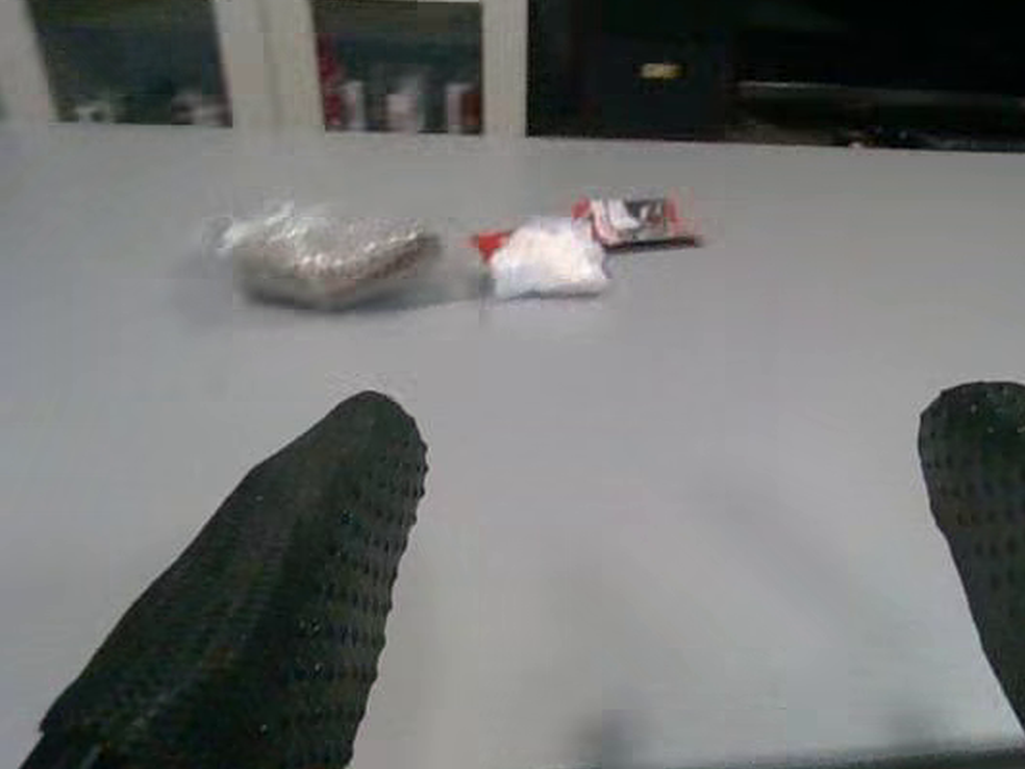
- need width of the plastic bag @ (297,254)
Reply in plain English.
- My estimate is 2.0 inches.
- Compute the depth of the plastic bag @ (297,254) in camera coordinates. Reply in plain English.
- Looks like 15.1 inches.
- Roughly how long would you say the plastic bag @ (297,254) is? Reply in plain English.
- 3.9 inches.
